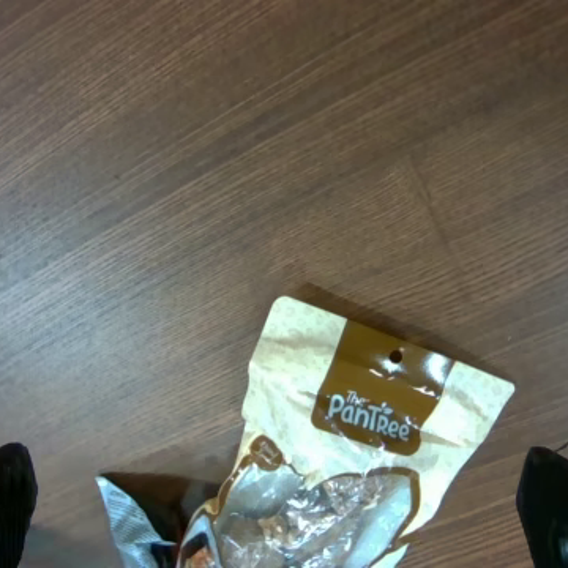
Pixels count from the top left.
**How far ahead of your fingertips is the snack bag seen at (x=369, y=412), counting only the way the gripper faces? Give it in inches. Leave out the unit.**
6.5

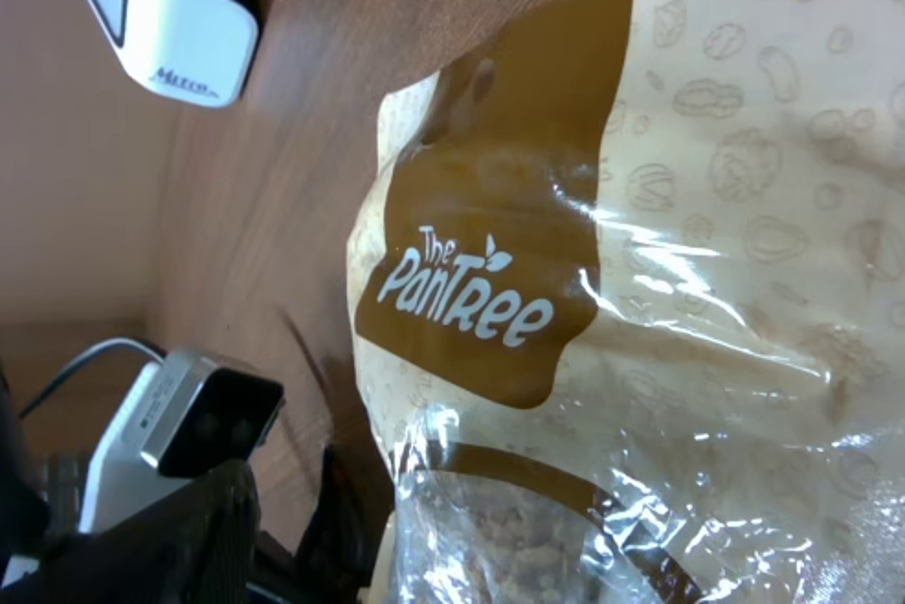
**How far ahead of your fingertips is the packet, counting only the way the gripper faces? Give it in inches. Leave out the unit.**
0.2

